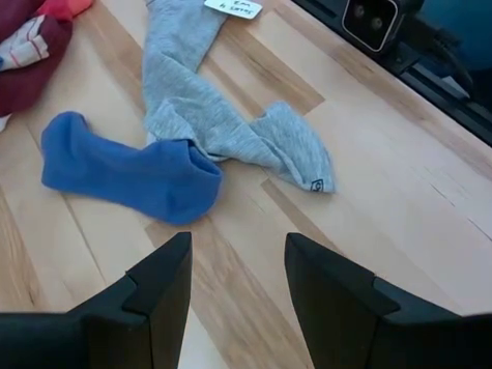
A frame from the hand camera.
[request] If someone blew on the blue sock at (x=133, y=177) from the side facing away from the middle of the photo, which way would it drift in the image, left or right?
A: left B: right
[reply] B
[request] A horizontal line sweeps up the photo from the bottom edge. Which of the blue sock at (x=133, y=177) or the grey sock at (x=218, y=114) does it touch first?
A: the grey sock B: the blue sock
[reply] B
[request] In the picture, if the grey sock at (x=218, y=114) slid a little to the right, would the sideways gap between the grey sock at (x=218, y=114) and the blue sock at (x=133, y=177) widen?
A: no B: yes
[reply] B
